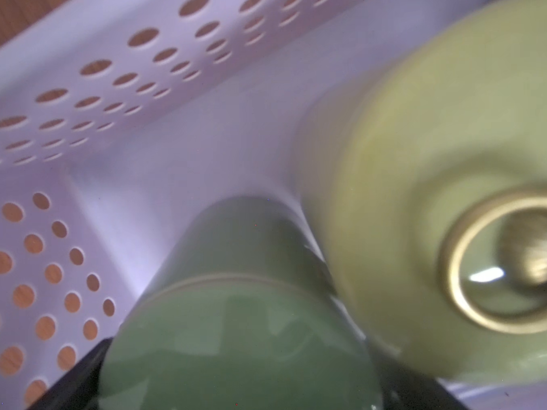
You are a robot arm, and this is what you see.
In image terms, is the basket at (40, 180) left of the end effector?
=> Yes.
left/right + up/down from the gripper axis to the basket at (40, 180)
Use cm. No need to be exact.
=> It's 11 cm left and 3 cm up.
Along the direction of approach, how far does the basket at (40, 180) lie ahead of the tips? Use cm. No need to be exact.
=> 6 cm in the pointing direction.
